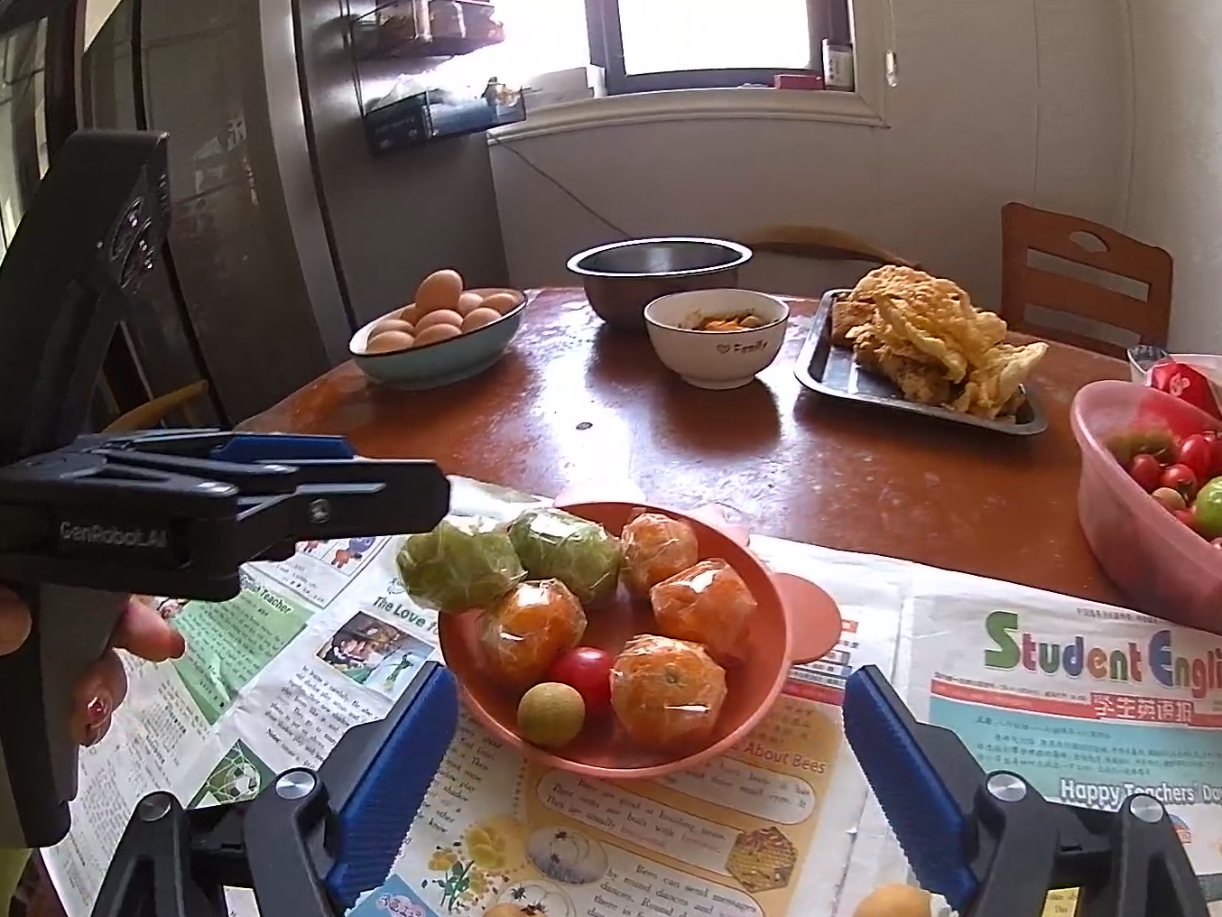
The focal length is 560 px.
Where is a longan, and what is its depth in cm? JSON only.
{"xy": [550, 715], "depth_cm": 18.0}
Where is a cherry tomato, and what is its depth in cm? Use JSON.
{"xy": [585, 672], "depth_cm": 20.1}
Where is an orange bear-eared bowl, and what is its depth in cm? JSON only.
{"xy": [811, 619], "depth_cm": 21.5}
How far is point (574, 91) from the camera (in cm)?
97.5
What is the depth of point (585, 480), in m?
0.345
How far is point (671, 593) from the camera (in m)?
0.211
